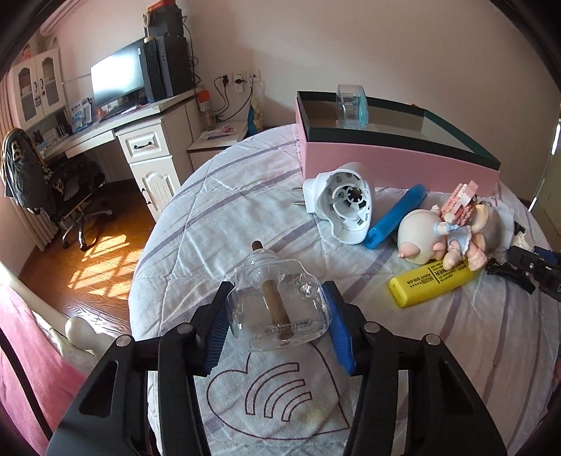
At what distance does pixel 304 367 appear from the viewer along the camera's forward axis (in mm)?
89

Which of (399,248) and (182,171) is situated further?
(182,171)

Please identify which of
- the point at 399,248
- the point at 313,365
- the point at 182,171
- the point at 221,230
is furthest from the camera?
the point at 182,171

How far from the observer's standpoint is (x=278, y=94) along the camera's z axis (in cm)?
110.8

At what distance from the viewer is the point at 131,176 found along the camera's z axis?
1.573 m

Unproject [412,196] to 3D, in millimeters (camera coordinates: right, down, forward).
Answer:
(114, -29, 153)

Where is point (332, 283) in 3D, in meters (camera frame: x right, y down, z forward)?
(0.030, 0.028, 0.111)

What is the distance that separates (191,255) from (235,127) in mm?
1160

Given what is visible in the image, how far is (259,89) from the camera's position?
1087mm

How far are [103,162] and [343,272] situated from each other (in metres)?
2.213

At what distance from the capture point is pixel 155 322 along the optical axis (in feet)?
0.355

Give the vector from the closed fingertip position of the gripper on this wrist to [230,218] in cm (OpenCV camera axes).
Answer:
(-3.6, -4.5, 3.8)

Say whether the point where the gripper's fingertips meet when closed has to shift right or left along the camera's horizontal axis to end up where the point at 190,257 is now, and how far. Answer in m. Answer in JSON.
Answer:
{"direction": "left", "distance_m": 0.059}

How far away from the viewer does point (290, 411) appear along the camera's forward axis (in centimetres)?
7.3

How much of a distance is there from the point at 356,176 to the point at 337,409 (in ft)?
0.442

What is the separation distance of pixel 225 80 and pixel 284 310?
1356 millimetres

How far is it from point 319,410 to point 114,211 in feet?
6.134

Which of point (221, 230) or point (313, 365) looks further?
point (221, 230)

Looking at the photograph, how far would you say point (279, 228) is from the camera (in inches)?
6.28

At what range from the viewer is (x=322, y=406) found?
0.242 feet

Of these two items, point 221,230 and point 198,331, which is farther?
point 221,230

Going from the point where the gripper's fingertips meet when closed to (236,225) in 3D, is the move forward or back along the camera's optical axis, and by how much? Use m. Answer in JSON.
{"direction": "forward", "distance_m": 0.033}

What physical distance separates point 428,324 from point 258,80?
1352mm

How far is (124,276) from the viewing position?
965mm

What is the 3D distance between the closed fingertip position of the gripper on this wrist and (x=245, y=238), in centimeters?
4.3

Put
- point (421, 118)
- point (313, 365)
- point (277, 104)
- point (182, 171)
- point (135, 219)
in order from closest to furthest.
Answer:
point (313, 365) → point (421, 118) → point (182, 171) → point (277, 104) → point (135, 219)

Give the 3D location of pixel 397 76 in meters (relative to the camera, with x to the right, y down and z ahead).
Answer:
(0.752, -0.955, 0.915)
